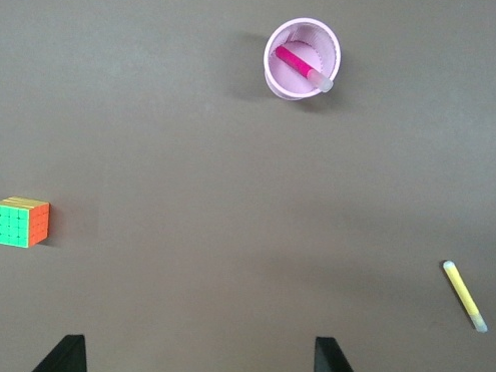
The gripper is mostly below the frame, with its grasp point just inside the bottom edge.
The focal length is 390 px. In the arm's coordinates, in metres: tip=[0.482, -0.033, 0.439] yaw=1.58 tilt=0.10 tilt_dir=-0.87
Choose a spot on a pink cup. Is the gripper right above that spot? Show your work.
Pink cup: at (303, 61)
Going straight down, the gripper lands at: (240, 211)
Error right in the picture ≈ 0.085 m
Error up in the picture ≈ 0.202 m
Picture right, in the arm's axes = (cos(yaw), sin(yaw)) = (cos(1.58), sin(1.58)) = (-0.009, 1.000)
Picture up, in the arm's axes = (-sin(yaw), cos(yaw)) = (-1.000, -0.009)
Move = error right × picture right + error up × picture up = 0.085 × (-0.009, 1.000) + 0.202 × (-1.000, -0.009) = (-0.203, 0.083) m
New position = tip + move = (0.482, -0.033) + (-0.203, 0.083) = (0.279, 0.050) m
Distance to move = √((-0.203)² + 0.083²) = 0.219 m
Lined up (within 0.02 m)? 0.219 ≥ 0.02, so no
